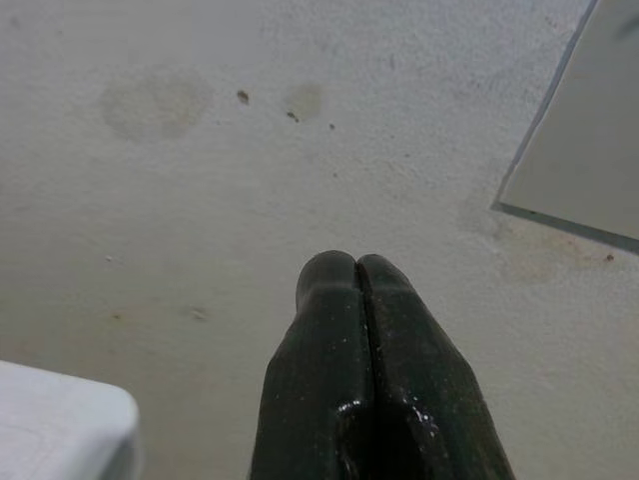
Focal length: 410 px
When you look at this picture and think about how far things are from the camera, which would you say is nearer, the surface at (558, 380) or the surface at (472, 75)?
That's the surface at (472, 75).

When you look at this picture and think about how far things are from the camera, which would you say is nearer, the surface at (125, 348) or the surface at (101, 444)?
That's the surface at (101, 444).

When you look at this picture and think about how far things are from the camera, which would you say is nearer, the surface at (469, 89) or the surface at (211, 291)?
That's the surface at (469, 89).

Is the surface at (379, 276) more distant from the camera than 2 in?
yes

